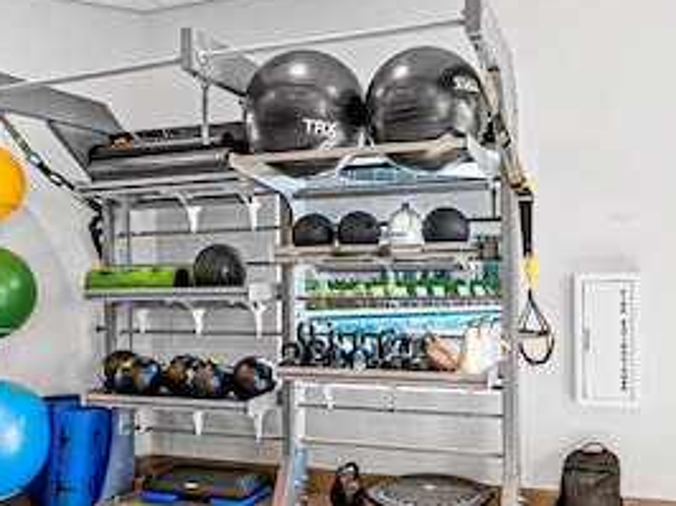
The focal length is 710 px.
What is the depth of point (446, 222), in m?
3.574
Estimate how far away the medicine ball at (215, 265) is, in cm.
403.9
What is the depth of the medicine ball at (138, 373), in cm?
410.5
